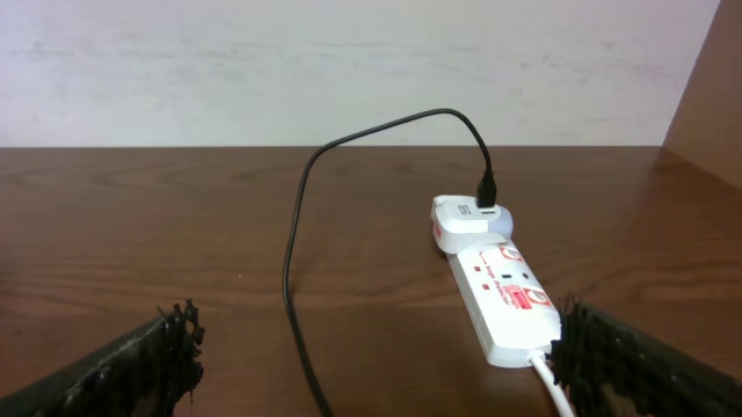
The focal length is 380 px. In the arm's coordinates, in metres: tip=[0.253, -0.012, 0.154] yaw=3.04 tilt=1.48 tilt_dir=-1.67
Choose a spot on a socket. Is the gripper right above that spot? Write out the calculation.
Socket: pixel (499, 284)
Where the gripper would land: below the image
Offset right in the image ≈ 0.109 m
Offset up in the image ≈ 0.175 m
Image right, in the arm's axes = (cos(yaw), sin(yaw)) = (cos(3.04), sin(3.04)) = (-0.995, 0.101)
Image up, in the arm's axes = (-sin(yaw), cos(yaw)) = (-0.101, -0.995)
Move = offset right × image right + offset up × image up = 0.109 × (-0.995, 0.101) + 0.175 × (-0.101, -0.995) = (-0.126, -0.163) m
Goal = tip + move = (0.253, -0.012) + (-0.126, -0.163) = (0.127, -0.175) m
Length of the move = √((-0.126)² + (-0.163)²) = 0.206 m
Lined up (within 0.02 m)? 0.206 ≥ 0.02, so no
